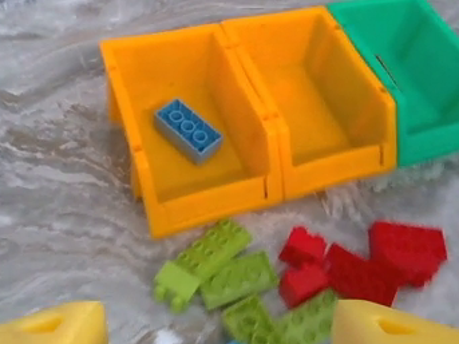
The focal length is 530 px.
Query: Picture a shutter sliding up over the image from the bottom. Which gets covered first: the lime green brick near (248,275) or the light blue brick near (179,123)?
Result: the lime green brick
Query: If the photo were read like a map with north at the top, which of the lime green brick near (248,275) or the light blue brick near (179,123) would be further south?
Result: the lime green brick
Query: If the robot grabbed the light blue brick near (179,123) when it meant to grab the lime green brick near (248,275), did it err to the left or right?
Result: left
